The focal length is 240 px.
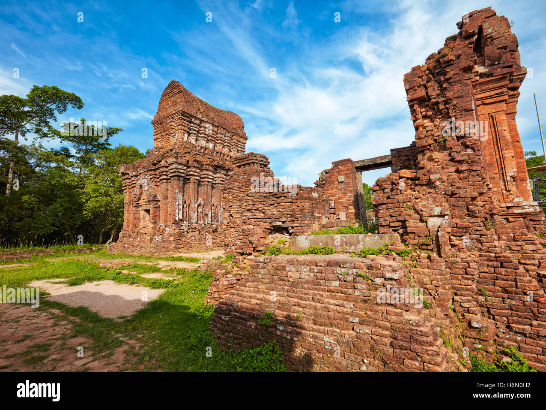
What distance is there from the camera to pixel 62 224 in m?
23.4

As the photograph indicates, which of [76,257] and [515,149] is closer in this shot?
[515,149]

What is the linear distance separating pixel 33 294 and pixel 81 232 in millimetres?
22246

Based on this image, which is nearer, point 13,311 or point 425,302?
point 425,302

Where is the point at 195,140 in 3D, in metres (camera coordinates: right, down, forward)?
(-7.14, -5.90, 22.45)

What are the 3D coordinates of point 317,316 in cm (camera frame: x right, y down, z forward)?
(77, 194, 423)

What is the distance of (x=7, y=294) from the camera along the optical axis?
927 centimetres

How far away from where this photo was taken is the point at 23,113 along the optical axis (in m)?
25.5

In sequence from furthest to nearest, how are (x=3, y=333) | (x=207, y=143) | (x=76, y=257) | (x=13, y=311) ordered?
1. (x=207, y=143)
2. (x=76, y=257)
3. (x=13, y=311)
4. (x=3, y=333)

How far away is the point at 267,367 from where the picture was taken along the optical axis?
13.6 ft

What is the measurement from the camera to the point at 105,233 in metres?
30.6

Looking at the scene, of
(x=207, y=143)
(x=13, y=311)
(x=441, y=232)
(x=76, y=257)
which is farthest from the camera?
(x=207, y=143)

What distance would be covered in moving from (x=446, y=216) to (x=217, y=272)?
587 centimetres

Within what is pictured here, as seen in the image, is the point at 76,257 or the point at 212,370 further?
the point at 76,257

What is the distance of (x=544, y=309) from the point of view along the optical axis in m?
4.02

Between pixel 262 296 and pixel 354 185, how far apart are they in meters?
7.97

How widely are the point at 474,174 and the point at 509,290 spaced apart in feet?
7.55

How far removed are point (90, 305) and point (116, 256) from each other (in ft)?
38.6

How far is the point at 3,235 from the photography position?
70.9 feet

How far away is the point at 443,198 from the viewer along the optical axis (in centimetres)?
498

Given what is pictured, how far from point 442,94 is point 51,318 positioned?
39.6ft

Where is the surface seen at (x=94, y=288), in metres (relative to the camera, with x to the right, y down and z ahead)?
(-7.66, 3.58, 10.46)

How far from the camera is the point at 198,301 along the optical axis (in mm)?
7959
